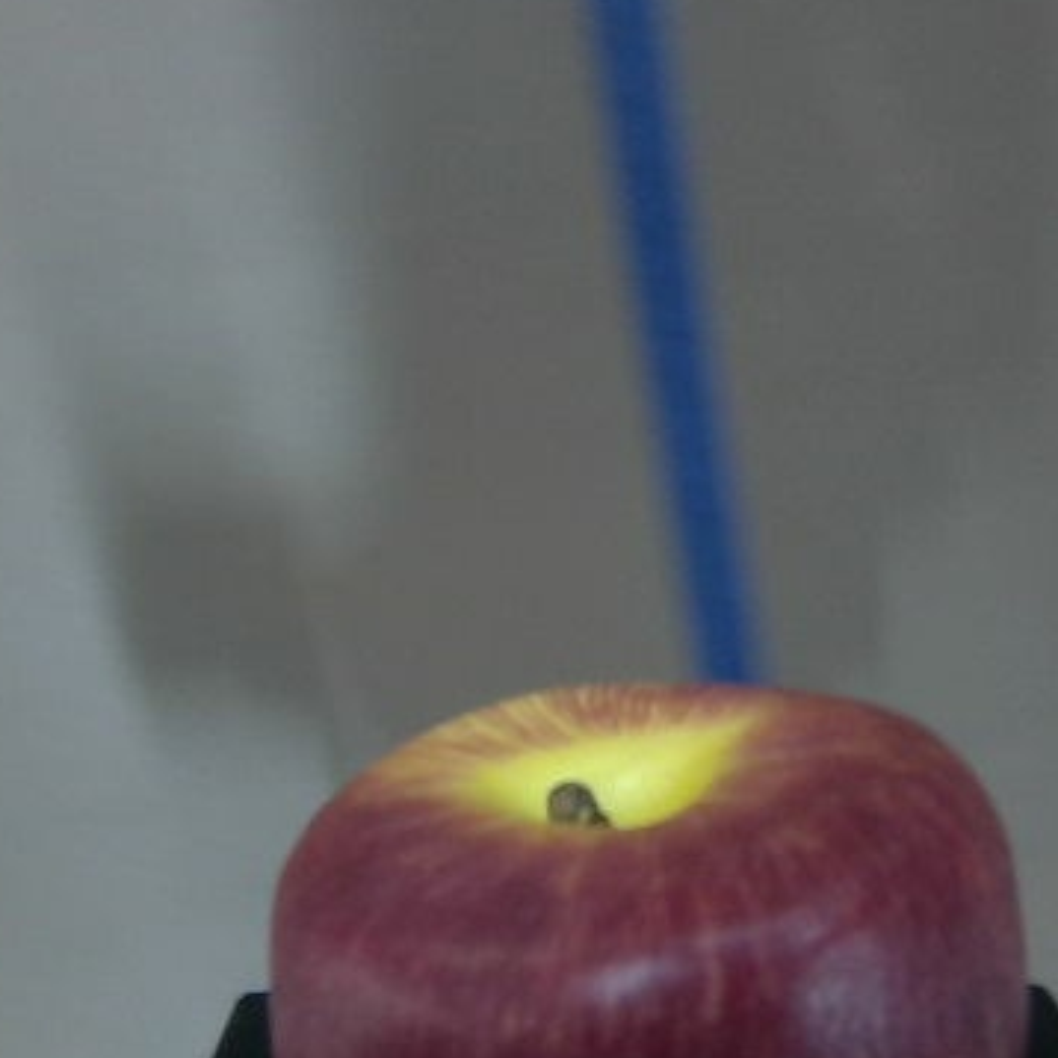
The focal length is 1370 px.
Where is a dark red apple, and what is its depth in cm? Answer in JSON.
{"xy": [651, 973], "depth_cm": 12.0}
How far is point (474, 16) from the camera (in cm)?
18.3
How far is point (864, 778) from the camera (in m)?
0.134
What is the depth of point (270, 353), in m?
0.191
